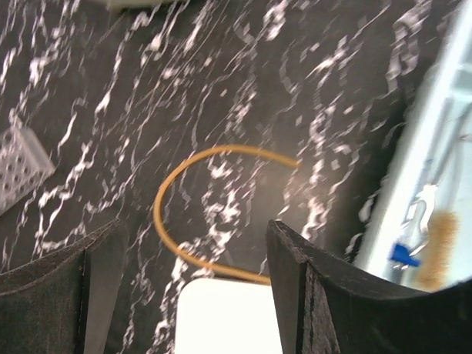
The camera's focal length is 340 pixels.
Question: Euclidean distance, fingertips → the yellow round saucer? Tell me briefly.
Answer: I don't see a yellow round saucer.

